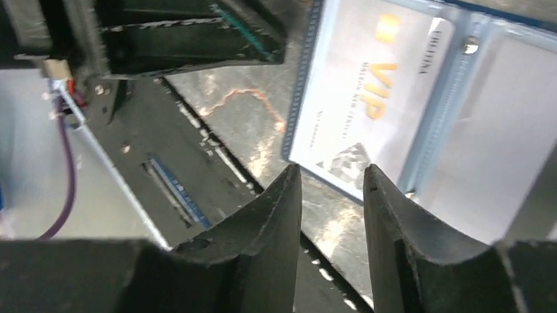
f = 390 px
### If you counted objects on each side of the photo's vertical midline, which side's count, right or left, would include the card holder located at (517, 116)?
(A) left
(B) right
(B) right

### For the quickest grab of the card holder located at (517, 116), should the gripper parked at the left or right edge of the picture be used?
(A) right
(B) left
(A) right

